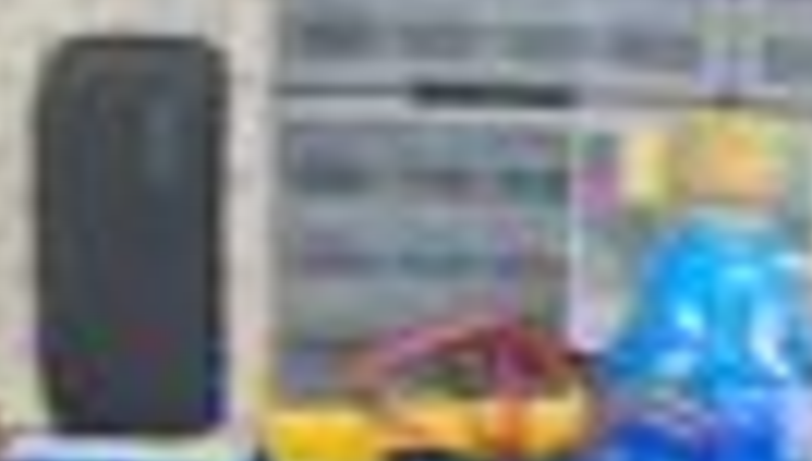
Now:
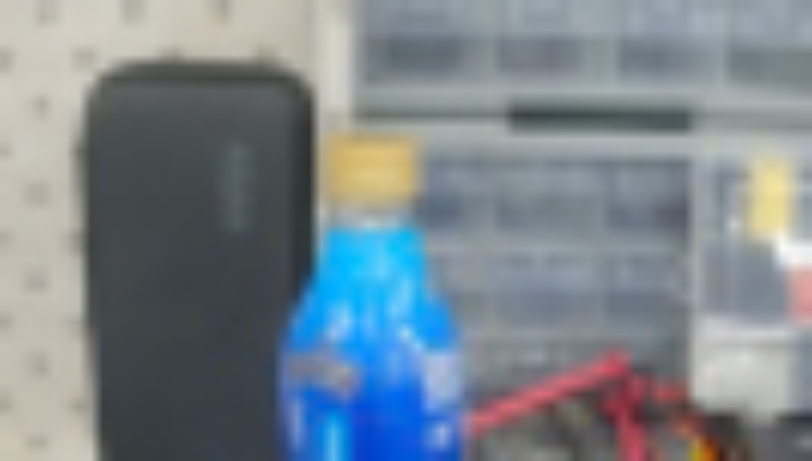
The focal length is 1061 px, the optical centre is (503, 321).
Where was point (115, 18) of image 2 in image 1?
[68, 2]
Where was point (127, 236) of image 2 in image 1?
[67, 183]
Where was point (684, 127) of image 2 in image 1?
[569, 104]
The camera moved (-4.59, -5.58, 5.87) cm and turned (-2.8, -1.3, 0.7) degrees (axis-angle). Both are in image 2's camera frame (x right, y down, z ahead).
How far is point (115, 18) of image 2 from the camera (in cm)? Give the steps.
In image 1: (68, 2)
Lens distortion: too large to triangulate
Depth ≈ 50.4 cm
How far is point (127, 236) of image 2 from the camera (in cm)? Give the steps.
In image 1: (67, 183)
Lens distortion: too large to triangulate
Depth ≈ 46.2 cm
